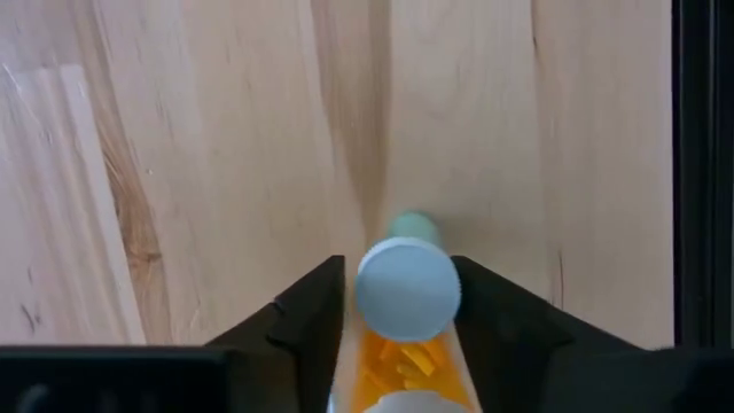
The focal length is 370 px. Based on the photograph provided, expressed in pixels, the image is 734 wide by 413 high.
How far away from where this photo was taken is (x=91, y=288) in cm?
16.3

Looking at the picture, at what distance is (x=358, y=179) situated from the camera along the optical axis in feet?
0.50

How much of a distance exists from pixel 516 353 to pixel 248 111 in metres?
0.13

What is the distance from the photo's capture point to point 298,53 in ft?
0.48

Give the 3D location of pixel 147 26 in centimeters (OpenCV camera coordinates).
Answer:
(-8.8, -7.2, 14.5)

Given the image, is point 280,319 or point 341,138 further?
point 341,138

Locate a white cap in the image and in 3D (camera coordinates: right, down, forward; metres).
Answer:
[407,288], at (0.009, 0.018, 0.084)

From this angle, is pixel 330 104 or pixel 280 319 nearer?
pixel 280 319

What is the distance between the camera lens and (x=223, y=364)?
0.04 meters

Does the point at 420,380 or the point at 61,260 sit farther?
the point at 61,260

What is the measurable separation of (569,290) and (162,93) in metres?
0.19

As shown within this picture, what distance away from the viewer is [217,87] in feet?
0.49

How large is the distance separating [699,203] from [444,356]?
0.12 meters

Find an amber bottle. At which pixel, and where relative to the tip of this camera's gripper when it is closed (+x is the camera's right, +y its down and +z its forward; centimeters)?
(401,358), offset (0.2, 3.5, 2.6)

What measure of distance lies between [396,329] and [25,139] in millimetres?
174

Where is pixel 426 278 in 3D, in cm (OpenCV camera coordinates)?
(1.3, 1.5, 8.3)

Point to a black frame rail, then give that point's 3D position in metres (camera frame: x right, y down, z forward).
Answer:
[688,172], at (0.129, -0.015, 0.149)

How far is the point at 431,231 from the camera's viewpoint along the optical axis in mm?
141

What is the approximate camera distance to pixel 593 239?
154 millimetres

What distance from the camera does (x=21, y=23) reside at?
0.15 metres
